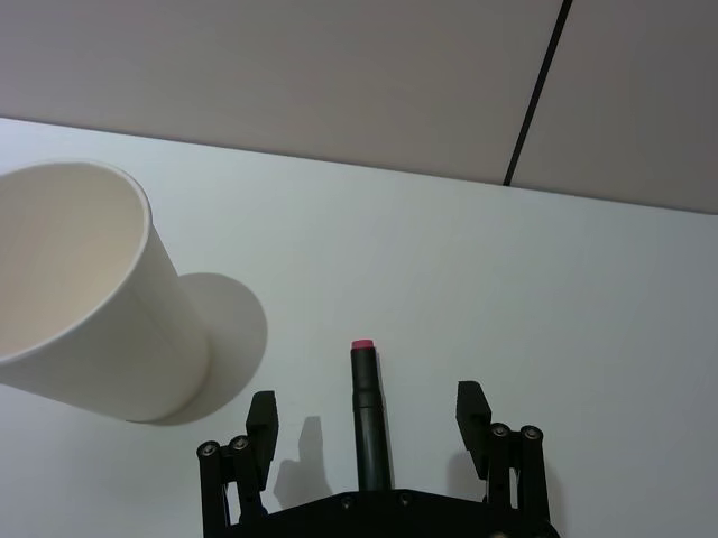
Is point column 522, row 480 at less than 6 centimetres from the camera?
No
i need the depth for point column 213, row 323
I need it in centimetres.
~28.0 centimetres
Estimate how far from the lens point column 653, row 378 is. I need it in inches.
~10.2 inches
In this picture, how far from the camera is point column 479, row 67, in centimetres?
~24.9 centimetres
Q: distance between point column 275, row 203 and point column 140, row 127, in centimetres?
~13.3 centimetres
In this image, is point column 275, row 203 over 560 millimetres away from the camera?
No
